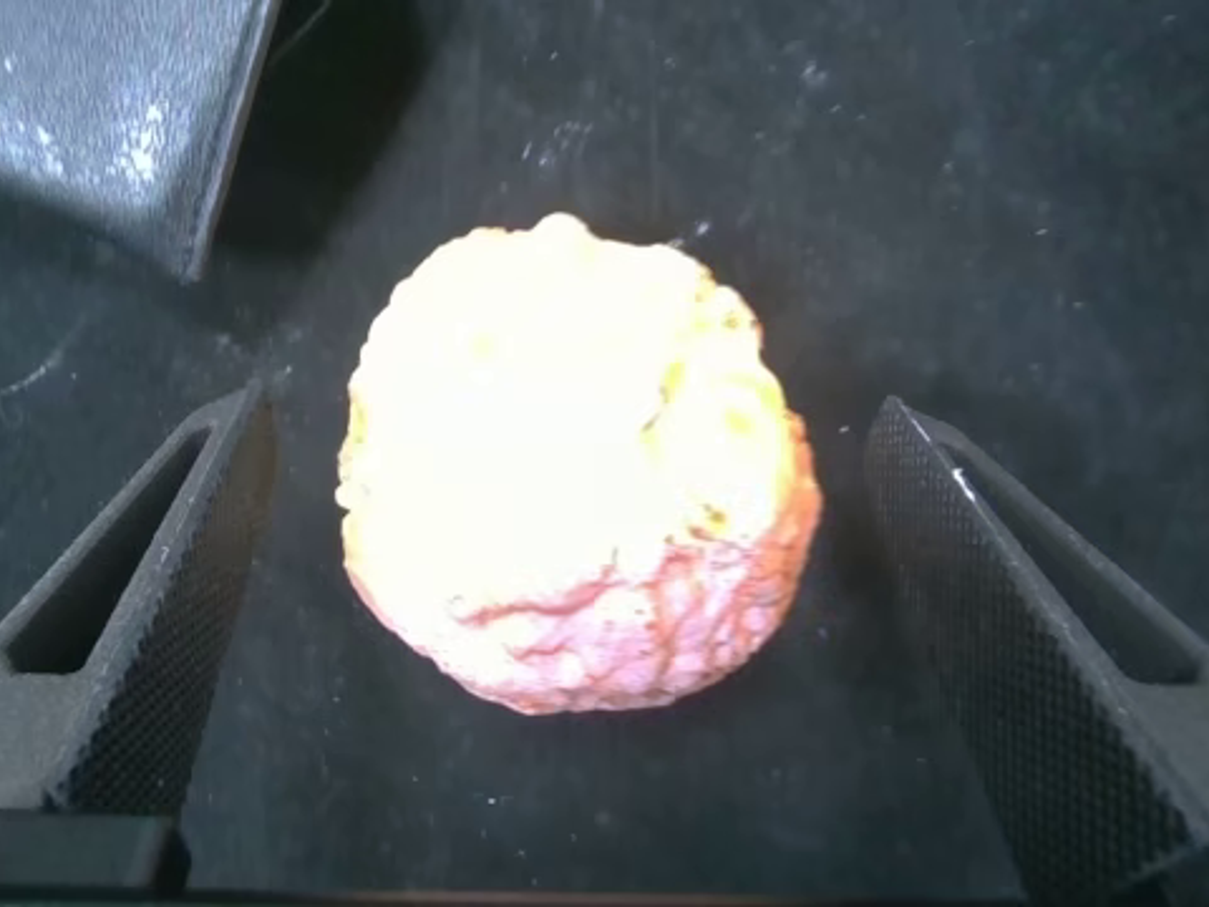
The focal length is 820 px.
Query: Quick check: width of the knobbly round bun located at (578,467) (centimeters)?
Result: My estimate is 7.1 centimeters.
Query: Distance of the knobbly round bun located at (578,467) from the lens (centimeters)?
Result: Close to 10.4 centimeters.
